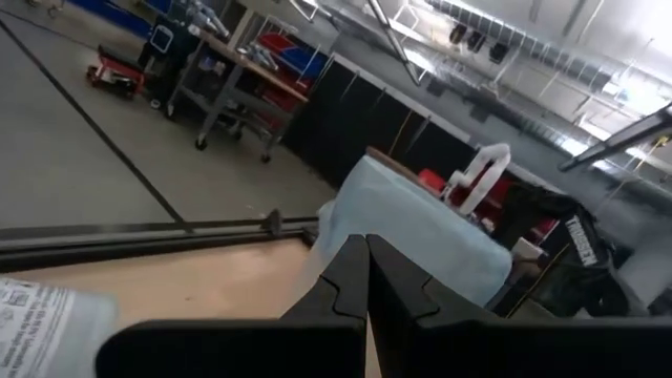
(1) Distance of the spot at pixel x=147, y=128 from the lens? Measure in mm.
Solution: Its depth is about 3095 millimetres.
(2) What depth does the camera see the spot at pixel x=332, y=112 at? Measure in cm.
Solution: Maybe 497.8 centimetres.
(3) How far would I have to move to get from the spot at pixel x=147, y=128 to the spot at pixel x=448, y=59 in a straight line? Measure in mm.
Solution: Estimated: 3861 millimetres.
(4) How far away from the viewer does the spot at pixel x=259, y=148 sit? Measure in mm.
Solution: It's 4800 millimetres away.
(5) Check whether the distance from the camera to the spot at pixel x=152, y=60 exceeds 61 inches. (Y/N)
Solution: Y
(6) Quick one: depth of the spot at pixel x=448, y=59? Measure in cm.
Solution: Approximately 469.3 centimetres.
